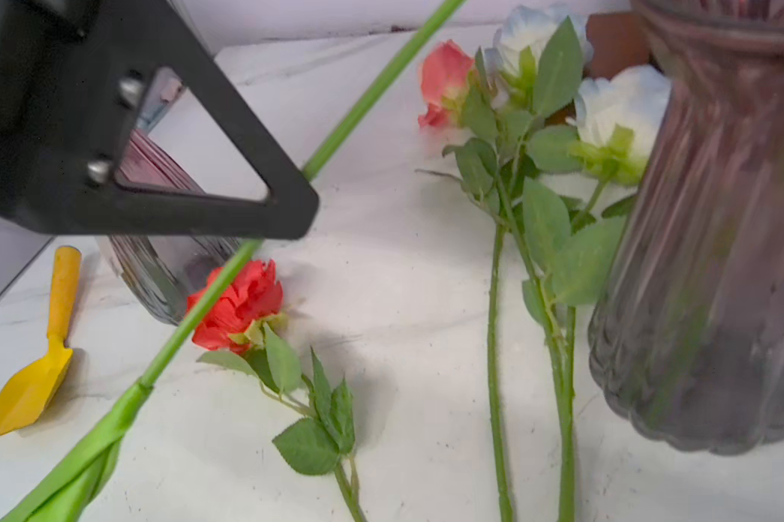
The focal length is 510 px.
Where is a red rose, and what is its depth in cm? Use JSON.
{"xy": [249, 300], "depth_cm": 36.3}
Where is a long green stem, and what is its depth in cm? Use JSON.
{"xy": [344, 484], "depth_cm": 31.1}
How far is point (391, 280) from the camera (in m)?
0.398
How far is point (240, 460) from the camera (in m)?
0.352
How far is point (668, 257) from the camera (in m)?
0.190
